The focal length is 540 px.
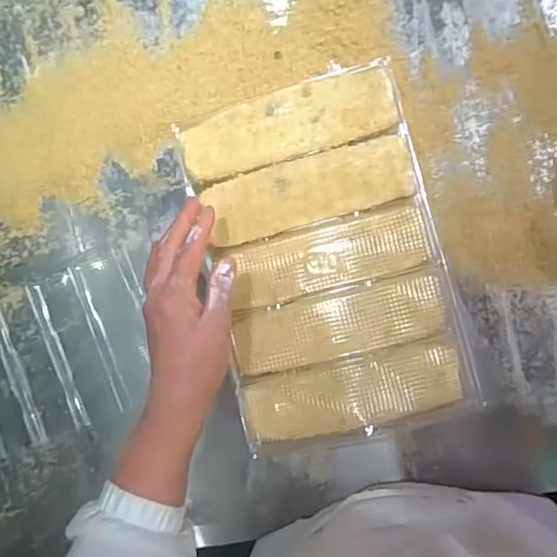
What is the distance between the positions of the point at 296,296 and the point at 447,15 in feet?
1.22

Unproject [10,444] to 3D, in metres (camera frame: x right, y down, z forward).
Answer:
(-0.334, 0.208, 0.670)

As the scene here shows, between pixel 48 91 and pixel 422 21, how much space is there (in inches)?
17.87

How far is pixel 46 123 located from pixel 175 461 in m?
0.47

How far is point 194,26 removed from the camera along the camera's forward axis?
0.64m

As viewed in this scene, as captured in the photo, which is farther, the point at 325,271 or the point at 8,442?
the point at 8,442

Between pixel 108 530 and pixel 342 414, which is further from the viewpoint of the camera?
pixel 342 414

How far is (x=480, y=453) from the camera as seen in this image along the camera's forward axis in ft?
1.93

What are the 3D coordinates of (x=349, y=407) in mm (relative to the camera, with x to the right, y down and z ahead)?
(62, 112, 467)

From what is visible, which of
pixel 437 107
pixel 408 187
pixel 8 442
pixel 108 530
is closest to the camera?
pixel 108 530

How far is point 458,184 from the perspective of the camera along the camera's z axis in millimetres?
596

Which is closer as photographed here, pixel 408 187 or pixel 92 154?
pixel 408 187

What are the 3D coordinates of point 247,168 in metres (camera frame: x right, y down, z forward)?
(-0.027, -0.098, 0.477)

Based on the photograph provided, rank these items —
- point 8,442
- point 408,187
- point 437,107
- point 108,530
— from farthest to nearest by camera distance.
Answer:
point 8,442, point 437,107, point 408,187, point 108,530

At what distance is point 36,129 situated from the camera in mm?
660

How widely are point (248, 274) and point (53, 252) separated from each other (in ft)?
1.03

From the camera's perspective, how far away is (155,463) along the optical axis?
15.11 inches

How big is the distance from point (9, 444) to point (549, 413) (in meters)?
0.64

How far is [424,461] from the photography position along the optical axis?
0.60m

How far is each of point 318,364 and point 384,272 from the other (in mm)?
100

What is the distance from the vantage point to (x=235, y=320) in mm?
487

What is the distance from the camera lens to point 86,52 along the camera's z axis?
2.155ft

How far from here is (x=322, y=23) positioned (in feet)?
2.02
